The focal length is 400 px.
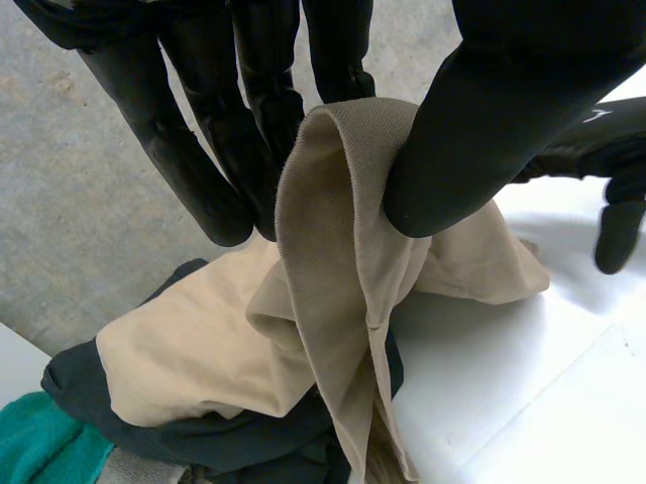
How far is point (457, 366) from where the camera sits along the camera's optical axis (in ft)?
1.249

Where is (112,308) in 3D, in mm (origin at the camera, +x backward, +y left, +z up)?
(-698, 375, -111)

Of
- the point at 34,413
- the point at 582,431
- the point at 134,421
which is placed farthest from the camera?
the point at 34,413

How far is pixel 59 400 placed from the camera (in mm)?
417

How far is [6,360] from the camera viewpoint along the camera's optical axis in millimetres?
606

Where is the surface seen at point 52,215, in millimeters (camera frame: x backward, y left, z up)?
(-612, 422, 47)

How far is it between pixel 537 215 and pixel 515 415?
261 millimetres

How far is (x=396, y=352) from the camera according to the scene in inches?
15.73

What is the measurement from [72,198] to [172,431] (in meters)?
0.438

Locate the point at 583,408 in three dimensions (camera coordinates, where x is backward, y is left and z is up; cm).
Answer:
(-31.0, -20.5, -12.9)

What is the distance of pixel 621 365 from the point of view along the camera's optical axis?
12.57 inches

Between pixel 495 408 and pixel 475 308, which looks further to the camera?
pixel 475 308

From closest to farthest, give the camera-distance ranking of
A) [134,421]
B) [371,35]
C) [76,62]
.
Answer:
[134,421], [76,62], [371,35]

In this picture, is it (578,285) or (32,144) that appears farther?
(32,144)

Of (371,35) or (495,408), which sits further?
(371,35)

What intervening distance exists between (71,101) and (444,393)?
2.066 feet

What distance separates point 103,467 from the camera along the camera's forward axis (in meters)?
0.376

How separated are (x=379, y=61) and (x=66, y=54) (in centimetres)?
51.4

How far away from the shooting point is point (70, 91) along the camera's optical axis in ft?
1.868

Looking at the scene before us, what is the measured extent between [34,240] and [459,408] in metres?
0.648

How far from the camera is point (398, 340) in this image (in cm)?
43.9

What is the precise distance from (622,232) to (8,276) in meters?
0.787

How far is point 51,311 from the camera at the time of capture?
658mm
